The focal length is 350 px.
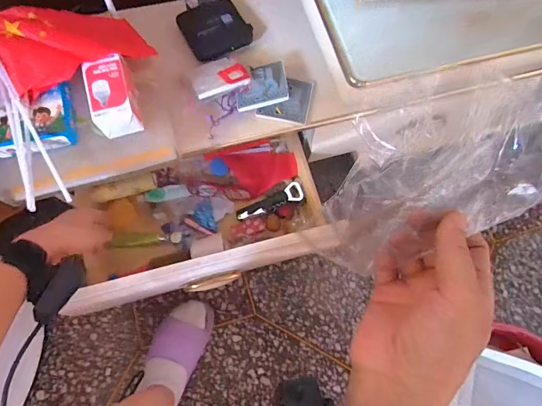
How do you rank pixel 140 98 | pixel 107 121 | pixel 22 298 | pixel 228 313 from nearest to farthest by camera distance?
pixel 22 298
pixel 107 121
pixel 140 98
pixel 228 313

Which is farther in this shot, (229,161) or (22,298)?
(229,161)

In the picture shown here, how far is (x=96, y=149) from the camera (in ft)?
1.668

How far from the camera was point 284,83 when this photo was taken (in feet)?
1.884

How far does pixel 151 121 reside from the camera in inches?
20.81

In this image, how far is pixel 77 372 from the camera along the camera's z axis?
744mm

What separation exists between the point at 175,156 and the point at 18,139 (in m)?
0.203

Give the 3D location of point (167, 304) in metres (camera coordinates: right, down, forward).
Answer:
(-0.236, 0.231, 0.802)

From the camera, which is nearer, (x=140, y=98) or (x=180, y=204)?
(x=140, y=98)

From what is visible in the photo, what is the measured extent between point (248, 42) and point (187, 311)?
0.548 m

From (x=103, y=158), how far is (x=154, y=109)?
0.104m

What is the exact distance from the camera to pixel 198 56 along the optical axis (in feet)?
2.004

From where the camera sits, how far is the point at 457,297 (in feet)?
0.654

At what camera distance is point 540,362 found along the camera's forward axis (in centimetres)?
51.3

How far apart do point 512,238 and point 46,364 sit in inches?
43.46

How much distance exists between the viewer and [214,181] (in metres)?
0.737

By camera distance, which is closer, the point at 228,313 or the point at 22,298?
the point at 22,298

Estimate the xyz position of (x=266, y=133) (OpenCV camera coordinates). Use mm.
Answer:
(-8, -119, 599)

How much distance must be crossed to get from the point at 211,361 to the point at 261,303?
16.2 cm

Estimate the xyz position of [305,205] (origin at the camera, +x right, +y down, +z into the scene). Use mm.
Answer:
(68, 5, 687)

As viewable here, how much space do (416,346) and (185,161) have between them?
0.607 m

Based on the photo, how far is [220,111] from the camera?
58.4 cm

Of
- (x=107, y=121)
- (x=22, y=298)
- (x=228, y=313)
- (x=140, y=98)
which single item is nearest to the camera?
(x=22, y=298)
